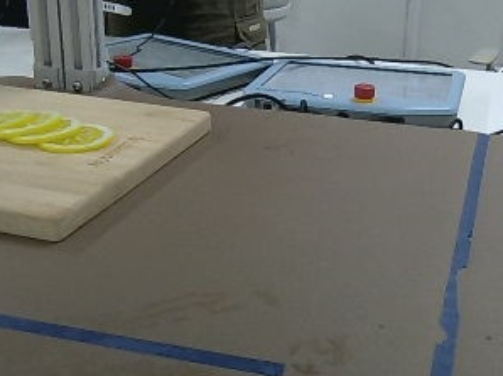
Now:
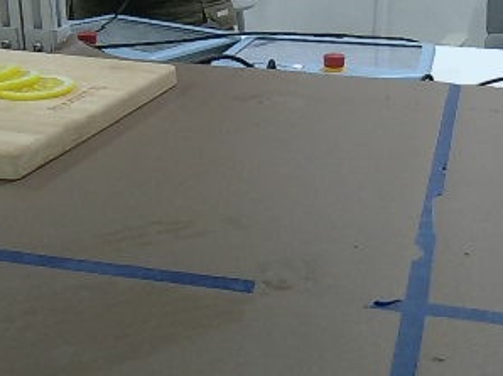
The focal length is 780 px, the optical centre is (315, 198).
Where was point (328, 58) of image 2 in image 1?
[358, 89]
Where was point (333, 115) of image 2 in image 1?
[362, 169]
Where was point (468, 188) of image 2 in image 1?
[492, 259]
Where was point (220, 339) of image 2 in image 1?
out of view
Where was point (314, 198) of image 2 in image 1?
[342, 268]
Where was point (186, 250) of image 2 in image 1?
[219, 327]
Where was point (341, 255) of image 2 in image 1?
[367, 336]
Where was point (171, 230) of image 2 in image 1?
[204, 302]
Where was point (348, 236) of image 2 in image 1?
[374, 314]
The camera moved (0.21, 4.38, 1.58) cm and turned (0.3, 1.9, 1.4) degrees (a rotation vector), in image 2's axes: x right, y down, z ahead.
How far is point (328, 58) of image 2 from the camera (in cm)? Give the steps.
Match in image 1: (358, 89)
Lens distortion: small
Corrected for the turn = (358, 89) rotated by (-0.3, -1.9, -1.4) degrees = (329, 93)
Parallax in y = 93 − 58 = 35 px
Pixels from centre = 93 − 198 = -105 px
Depth = (focal length × move down − pixels from centre × move ahead) / parallax = (780 × 4.38 − (-105) × 1.58) / 35 = (3416.4 − (-165.9)) / 35 = 3582.3 / 35 = 102.4 cm
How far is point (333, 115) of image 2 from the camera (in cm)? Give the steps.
Match in image 1: (362, 169)
Lens distortion: small
Corrected for the turn = (362, 169) rotated by (-0.3, -1.9, -1.4) degrees = (335, 172)
Parallax in y = 172 − 115 = 57 px
Pixels from centre = 172 − 198 = -26 px
Depth = (focal length × move down − pixels from centre × move ahead) / parallax = (780 × 4.38 − (-26) × 1.58) / 57 = (3416.4 − (-41.08)) / 57 = 3457.48 / 57 = 60.7 cm
